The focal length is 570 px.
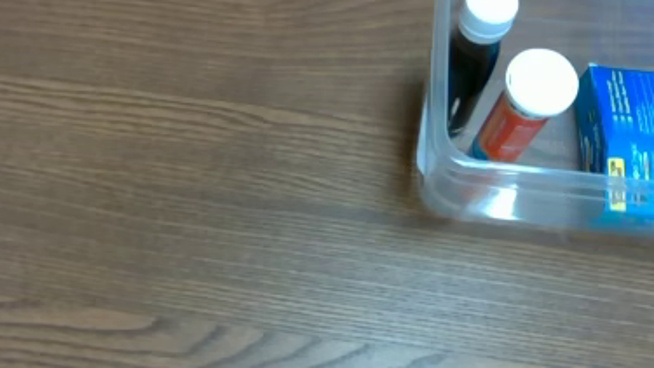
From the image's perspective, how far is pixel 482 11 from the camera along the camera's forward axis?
0.317 m

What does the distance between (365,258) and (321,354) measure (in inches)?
2.74

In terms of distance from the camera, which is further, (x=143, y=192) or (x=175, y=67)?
(x=175, y=67)

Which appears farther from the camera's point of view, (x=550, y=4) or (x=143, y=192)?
(x=143, y=192)

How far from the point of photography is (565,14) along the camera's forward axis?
36.9 centimetres

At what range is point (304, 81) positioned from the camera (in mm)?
429

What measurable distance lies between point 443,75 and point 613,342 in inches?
8.22

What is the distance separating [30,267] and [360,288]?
0.711 ft

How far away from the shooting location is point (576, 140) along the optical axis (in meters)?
0.419

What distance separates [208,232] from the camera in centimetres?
38.0

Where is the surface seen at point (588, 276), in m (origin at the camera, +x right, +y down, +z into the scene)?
(0.177, 0.063, 0.380)

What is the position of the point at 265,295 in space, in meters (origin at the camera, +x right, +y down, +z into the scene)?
(-0.040, 0.073, 0.365)

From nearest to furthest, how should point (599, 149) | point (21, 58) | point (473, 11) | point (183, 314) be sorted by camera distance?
point (473, 11) < point (183, 314) < point (599, 149) < point (21, 58)

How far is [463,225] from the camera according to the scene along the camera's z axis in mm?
391

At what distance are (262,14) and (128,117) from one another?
0.431ft

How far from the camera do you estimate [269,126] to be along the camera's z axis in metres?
0.414

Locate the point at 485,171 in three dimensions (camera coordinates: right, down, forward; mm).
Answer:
(83, -6, 301)

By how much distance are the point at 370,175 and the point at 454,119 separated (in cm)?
6.9

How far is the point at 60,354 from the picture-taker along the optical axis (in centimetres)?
34.4

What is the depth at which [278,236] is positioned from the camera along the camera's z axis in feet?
1.251

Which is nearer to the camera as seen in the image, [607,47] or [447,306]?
[447,306]

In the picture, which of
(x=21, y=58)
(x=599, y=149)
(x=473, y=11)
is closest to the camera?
(x=473, y=11)

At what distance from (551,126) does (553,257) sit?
0.101 meters
